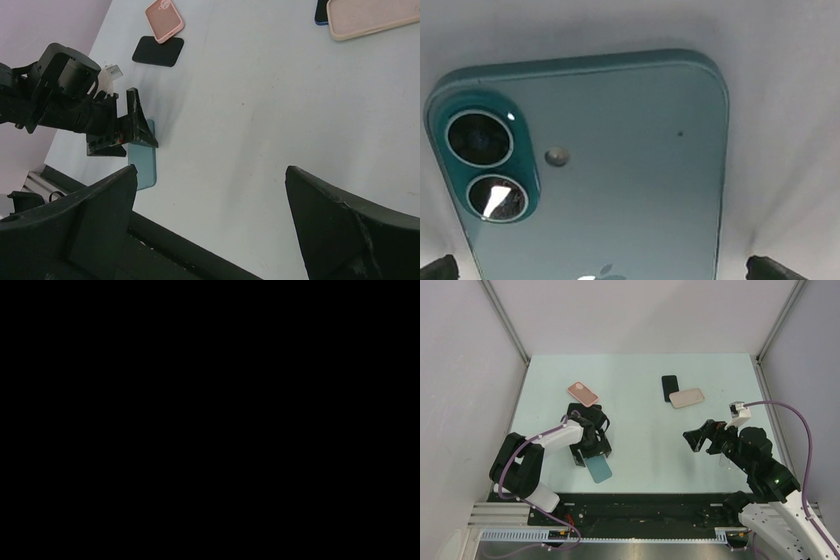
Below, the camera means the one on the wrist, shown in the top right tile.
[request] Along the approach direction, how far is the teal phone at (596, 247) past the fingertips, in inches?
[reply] 0.3
